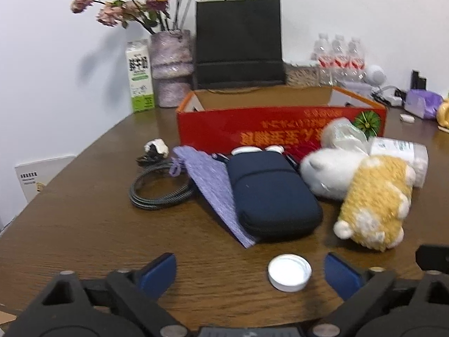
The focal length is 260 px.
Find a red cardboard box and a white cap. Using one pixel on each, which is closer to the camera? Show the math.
Red cardboard box: pixel (215, 120), depth ≈ 35.3 cm
White cap: pixel (288, 270), depth ≈ 18.1 cm
Compare the depths: 18.1 < 35.3
Closer to the camera: white cap
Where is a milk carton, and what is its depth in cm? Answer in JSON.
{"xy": [137, 49], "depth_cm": 67.0}
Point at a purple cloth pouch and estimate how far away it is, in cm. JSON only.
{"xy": [422, 103], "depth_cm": 61.1}
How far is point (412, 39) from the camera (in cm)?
76.0
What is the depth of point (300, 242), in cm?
21.9
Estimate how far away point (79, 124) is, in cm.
85.4
